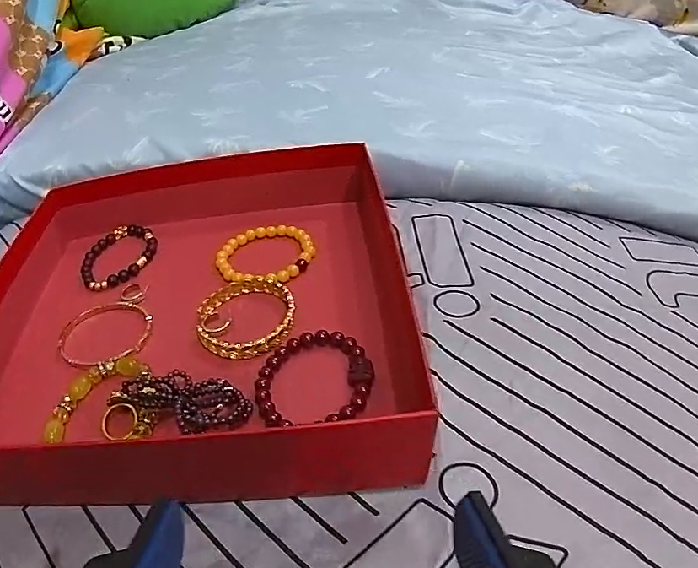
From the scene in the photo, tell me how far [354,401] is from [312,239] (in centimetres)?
14.6

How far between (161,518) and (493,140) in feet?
1.264

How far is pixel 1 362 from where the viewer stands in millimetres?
264

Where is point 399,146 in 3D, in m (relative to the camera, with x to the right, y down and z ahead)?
(0.039, -0.106, 0.392)

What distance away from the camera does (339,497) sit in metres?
0.203

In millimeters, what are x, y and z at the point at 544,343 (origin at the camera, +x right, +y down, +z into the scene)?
(106, 29, 268)

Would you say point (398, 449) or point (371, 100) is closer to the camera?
point (398, 449)

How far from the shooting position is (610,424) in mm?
225

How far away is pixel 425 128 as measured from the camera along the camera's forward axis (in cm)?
42.0

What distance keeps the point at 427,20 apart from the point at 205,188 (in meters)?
0.597

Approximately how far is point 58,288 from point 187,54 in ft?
1.590

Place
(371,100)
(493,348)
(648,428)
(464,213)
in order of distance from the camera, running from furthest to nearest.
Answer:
(371,100) → (464,213) → (493,348) → (648,428)

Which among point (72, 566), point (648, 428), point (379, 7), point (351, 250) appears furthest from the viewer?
point (379, 7)

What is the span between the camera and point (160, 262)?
342 mm

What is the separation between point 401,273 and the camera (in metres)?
0.242

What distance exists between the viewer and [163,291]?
31.7 centimetres

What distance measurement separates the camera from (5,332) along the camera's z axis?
10.80 inches

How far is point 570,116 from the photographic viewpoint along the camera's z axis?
1.498 ft

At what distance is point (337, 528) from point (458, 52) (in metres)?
0.600

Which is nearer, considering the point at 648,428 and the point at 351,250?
the point at 648,428

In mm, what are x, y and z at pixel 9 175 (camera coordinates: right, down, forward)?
(-324, -120, 426)

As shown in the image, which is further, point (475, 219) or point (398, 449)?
point (475, 219)

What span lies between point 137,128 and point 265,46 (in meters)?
0.297
